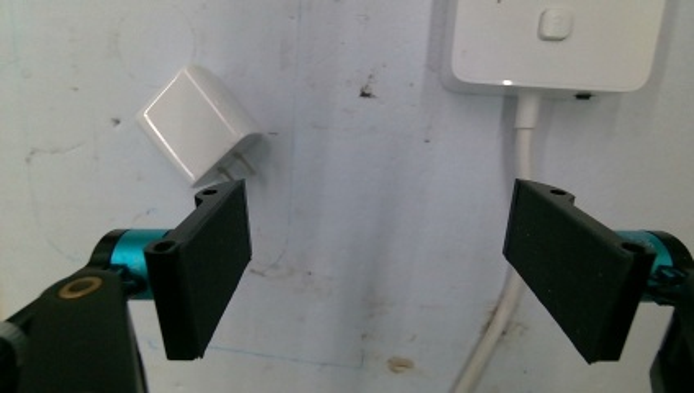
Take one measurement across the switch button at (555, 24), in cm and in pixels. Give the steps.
Actual size ≈ 1.4 cm
Endpoints: (539, 24), (572, 24)
Apparent size = 572 − 539 = 33 px
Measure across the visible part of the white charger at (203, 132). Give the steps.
Actual size ≈ 4.9 cm
Endpoints: (171, 162), (238, 102)
Apparent size = √((238 − 171)² + (162 − 102)²) = 90 px
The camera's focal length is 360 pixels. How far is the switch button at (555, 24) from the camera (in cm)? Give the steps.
Distance = focal length × actual size / apparent size = 360 × 1.4 / 33 = 15.3 cm
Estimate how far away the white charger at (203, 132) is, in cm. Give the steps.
Distance = focal length × actual size / apparent size = 360 × 4.9 / 90 = 19.6 cm
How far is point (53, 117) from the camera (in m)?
0.224
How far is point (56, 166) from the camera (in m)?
0.230
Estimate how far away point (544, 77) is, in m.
0.159
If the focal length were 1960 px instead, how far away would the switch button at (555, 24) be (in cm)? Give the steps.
Distance = focal length × actual size / apparent size = 1960 × 1.4 / 33 = 83.2 cm
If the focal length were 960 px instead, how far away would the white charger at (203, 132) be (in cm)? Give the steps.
Distance = focal length × actual size / apparent size = 960 × 4.9 / 90 = 52.3 cm
